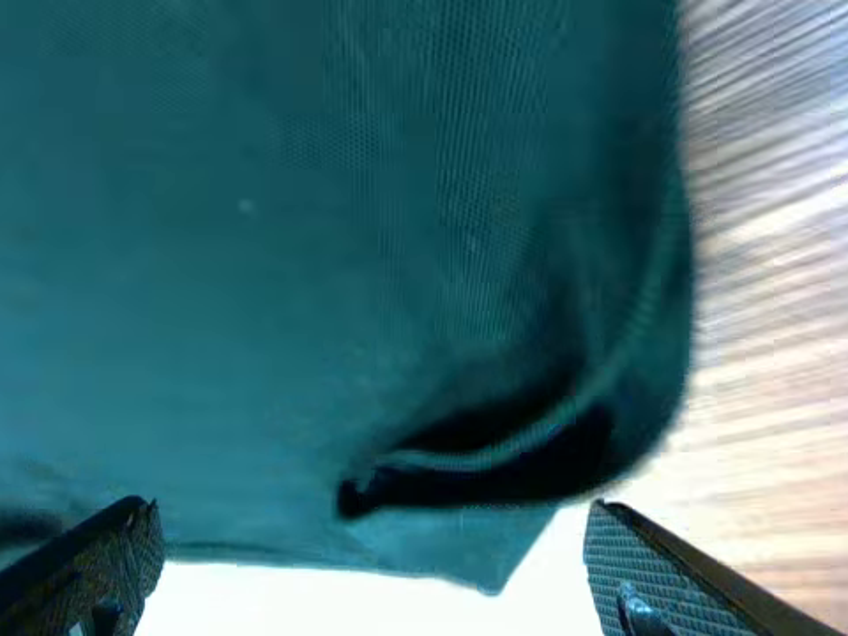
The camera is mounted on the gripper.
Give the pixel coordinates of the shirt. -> <522, 440>
